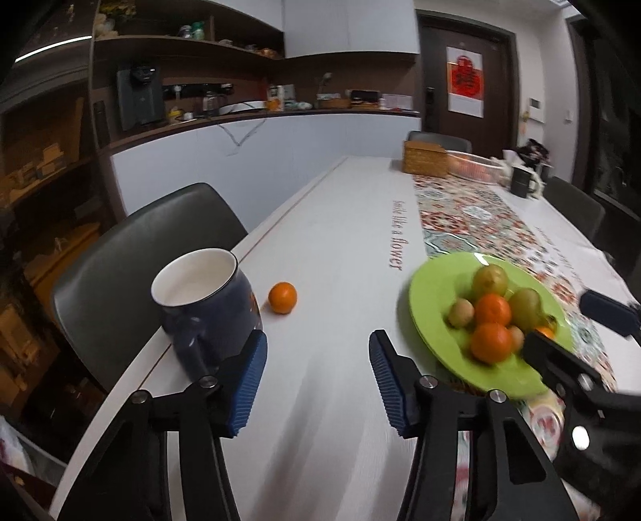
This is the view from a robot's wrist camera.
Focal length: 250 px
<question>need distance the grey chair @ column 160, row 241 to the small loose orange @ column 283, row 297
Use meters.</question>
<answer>0.227 m</answer>
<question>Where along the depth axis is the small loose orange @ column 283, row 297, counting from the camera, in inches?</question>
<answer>9.8 in</answer>
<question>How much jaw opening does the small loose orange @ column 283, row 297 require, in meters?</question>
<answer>0.031 m</answer>
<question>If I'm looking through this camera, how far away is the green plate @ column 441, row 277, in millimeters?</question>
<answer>271 mm</answer>
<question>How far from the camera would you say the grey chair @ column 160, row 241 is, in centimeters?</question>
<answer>31.8 cm</answer>
